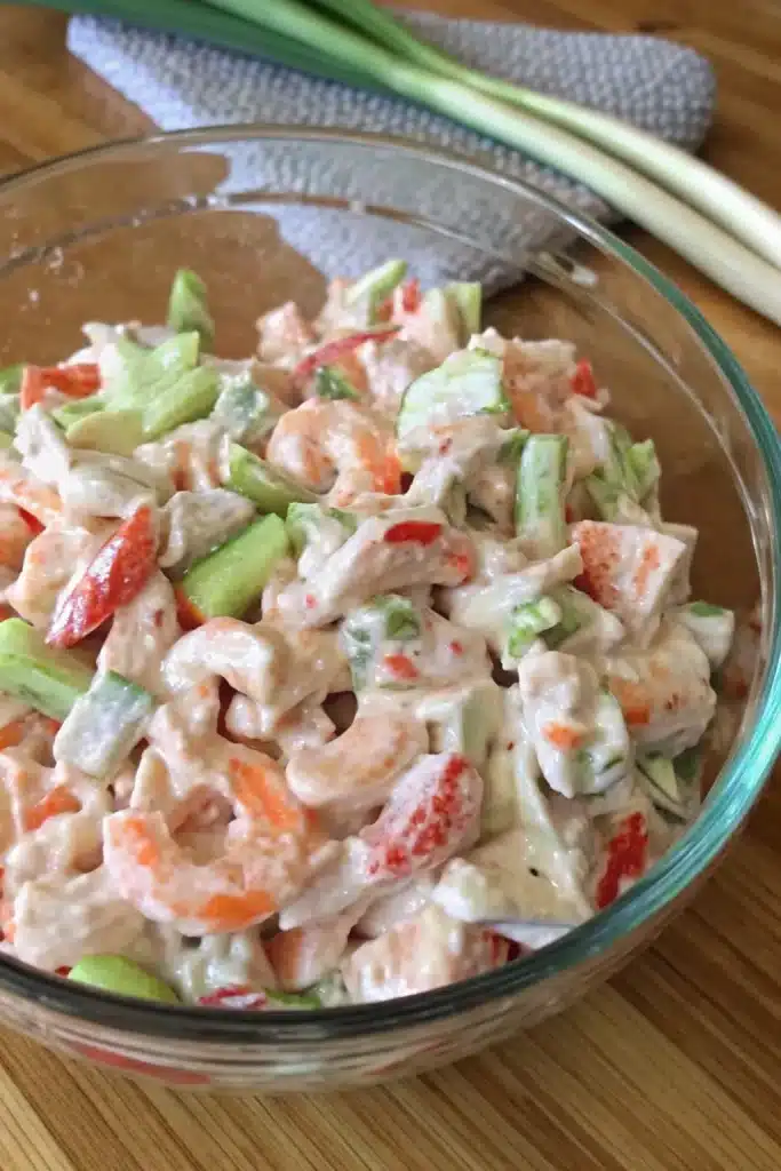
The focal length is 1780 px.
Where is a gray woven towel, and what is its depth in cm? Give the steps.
Pixel: (302, 97)
Endpoints: (72, 50), (710, 116)
Apparent size = √((710 - 72)² + (116 - 50)²) = 641 px
Physical size ≈ 21.5 cm
Depth = focal length × physical size / apparent size = 1780 × 21.5 / 641 = 59.7 cm
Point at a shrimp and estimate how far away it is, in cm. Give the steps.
Pixel: (232, 874)
Endpoints: (119, 890), (313, 822)
Apparent size = √((313 - 119)² + (890 - 822)²) = 206 px
Physical size ≈ 4.2 cm
Depth = focal length × physical size / apparent size = 1780 × 4.2 / 206 = 36.3 cm
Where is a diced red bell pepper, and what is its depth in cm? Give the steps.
Pixel: (108, 581)
Endpoints: (56, 645), (152, 519)
Apparent size = √((152 - 56)² + (645 - 519)²) = 158 px
Physical size ≈ 3.5 cm
Depth = focal length × physical size / apparent size = 1780 × 3.5 / 158 = 39.4 cm
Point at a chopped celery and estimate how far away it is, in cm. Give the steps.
Pixel: (542, 494)
Endpoints: (540, 557), (543, 436)
Apparent size = √((543 - 540)² + (557 - 436)²) = 121 px
Physical size ≈ 2.9 cm
Depth = focal length × physical size / apparent size = 1780 × 2.9 / 121 = 42.7 cm
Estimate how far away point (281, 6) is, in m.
0.57
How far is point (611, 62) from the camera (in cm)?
60.7
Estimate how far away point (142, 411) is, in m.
0.45
